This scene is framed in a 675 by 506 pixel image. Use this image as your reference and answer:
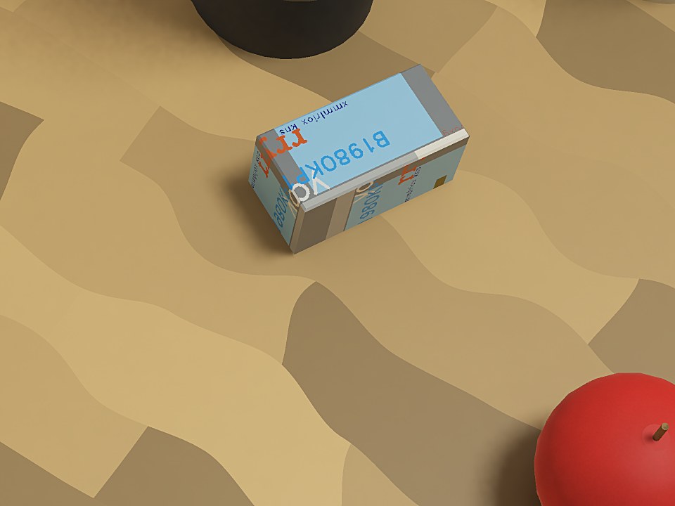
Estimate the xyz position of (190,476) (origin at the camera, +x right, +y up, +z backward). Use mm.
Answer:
(-51, -78, -634)

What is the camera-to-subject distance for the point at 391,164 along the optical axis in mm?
660

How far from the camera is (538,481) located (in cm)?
61.9

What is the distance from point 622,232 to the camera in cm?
70.1

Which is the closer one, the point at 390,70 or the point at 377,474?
the point at 377,474

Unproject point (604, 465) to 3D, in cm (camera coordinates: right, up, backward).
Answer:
(8.7, -6.9, -59.6)

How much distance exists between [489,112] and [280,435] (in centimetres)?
16.0

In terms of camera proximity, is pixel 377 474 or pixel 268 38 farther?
pixel 268 38

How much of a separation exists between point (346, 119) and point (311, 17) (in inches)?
1.96

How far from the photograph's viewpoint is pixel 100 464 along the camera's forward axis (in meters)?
0.63

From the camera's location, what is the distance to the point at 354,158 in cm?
65.9

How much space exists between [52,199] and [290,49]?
111 mm

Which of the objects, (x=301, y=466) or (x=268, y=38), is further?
(x=268, y=38)

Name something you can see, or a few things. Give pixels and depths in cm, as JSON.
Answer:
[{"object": "box", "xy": [356, 157], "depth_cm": 65.9}]

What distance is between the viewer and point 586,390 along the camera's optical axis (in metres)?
0.62

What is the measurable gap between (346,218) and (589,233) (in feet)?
0.32

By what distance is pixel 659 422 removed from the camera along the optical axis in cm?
60.0

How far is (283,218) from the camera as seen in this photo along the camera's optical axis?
0.67 meters
